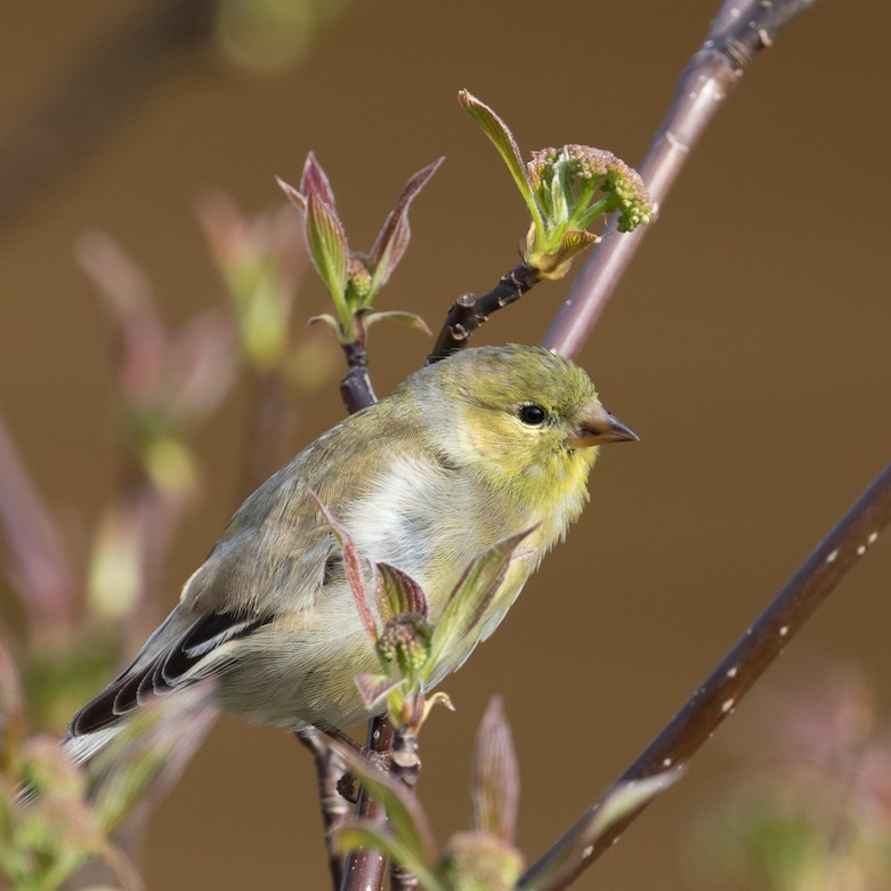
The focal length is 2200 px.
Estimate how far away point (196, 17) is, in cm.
32.7
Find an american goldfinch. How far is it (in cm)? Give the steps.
Location: (393, 513)
Edge pixels: (77, 755), (585, 378)
Size in pixels = sqrt((585 - 77)^2 + (755 - 378)^2) = 633 px
True size: about 10.0 cm
Depth = focal length * true size / size in pixels = 2200 * 10.0 / 633 = 34.8 cm
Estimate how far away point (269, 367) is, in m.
0.319
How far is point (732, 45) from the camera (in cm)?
29.3
